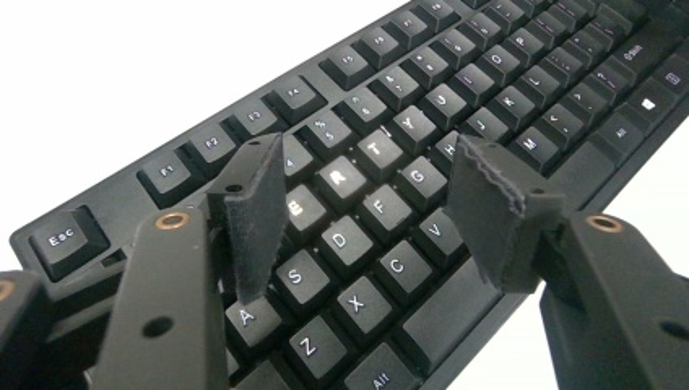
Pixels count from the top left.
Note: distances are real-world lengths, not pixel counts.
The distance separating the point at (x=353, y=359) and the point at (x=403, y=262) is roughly 3 cm.
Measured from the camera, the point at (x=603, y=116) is 15 cm away.
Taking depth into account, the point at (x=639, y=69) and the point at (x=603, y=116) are 3 cm apart.
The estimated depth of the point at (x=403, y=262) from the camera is 12 cm.
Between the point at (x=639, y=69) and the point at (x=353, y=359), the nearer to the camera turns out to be the point at (x=353, y=359).
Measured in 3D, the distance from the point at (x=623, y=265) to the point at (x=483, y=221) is 3 cm.
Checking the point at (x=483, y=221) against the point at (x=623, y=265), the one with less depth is the point at (x=623, y=265).
